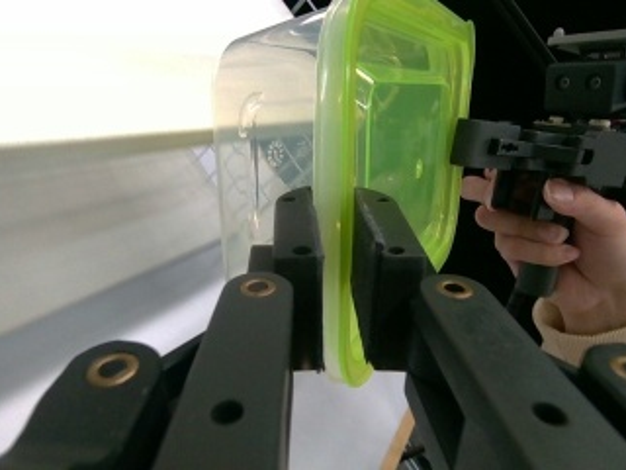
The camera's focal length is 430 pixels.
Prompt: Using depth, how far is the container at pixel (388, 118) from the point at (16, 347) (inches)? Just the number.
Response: 10.7

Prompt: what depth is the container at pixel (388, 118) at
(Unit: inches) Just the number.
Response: 7.7

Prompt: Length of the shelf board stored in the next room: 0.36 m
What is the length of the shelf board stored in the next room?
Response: The shelf board is 0.36 m long.

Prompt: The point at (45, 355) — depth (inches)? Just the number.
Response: 11.1

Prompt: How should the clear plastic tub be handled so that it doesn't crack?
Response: Grip it gently, without squeezing hard.

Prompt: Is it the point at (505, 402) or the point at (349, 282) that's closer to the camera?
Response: point at (505, 402)

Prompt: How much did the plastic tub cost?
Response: I can't tell its price from the photo.

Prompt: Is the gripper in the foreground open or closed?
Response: It is closed on the rim of a plastic tub.

